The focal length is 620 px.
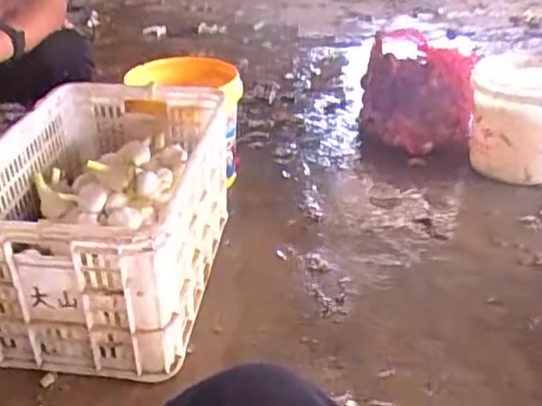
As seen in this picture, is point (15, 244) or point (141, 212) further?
point (141, 212)

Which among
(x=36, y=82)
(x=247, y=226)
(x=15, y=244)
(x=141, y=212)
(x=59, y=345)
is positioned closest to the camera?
(x=15, y=244)

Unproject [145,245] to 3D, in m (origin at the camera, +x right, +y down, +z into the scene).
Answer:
(-0.167, 0.057, 0.814)

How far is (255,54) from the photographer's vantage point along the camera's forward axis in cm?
234.2

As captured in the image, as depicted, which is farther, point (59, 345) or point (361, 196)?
point (361, 196)

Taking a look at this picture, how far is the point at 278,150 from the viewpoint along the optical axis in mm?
1628

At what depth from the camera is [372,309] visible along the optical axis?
111.3cm

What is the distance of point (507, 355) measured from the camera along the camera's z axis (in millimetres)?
1007

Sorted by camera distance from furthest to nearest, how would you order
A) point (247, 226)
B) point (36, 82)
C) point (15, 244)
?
point (247, 226) → point (36, 82) → point (15, 244)

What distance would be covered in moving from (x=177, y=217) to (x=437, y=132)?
2.832 feet

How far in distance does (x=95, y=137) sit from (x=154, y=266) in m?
0.542

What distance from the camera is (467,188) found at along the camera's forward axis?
1556 millimetres

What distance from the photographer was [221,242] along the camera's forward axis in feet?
4.206

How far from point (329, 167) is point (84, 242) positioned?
34.83 inches

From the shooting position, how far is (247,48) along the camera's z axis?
7.573 ft

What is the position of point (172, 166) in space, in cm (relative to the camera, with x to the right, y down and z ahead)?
(-19.3, -7.2, 119.8)

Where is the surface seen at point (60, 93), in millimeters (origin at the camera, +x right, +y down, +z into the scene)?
(-420, -218, 1210)

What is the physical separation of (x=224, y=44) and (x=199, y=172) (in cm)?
143.6

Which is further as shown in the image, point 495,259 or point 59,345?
point 495,259

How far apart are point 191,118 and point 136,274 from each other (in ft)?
1.525

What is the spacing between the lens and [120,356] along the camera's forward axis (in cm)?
93.5

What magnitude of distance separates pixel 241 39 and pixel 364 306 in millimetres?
1486

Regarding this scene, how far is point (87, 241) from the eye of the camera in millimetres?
819
